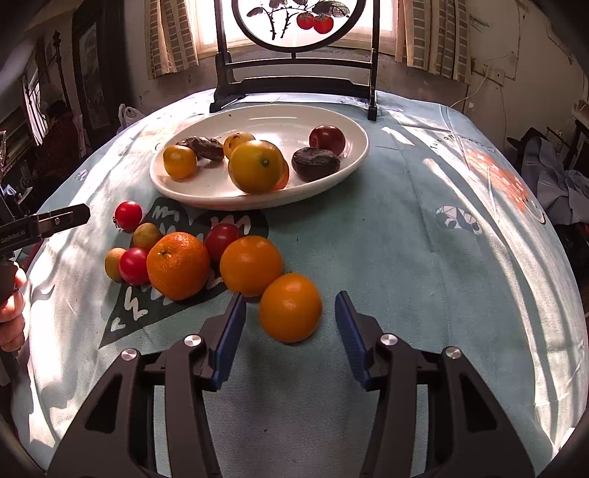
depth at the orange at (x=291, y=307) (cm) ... 11.0
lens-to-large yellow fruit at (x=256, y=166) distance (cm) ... 13.1
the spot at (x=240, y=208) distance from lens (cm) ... 17.1
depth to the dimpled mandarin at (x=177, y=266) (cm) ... 12.4
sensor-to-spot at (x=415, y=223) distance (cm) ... 17.9
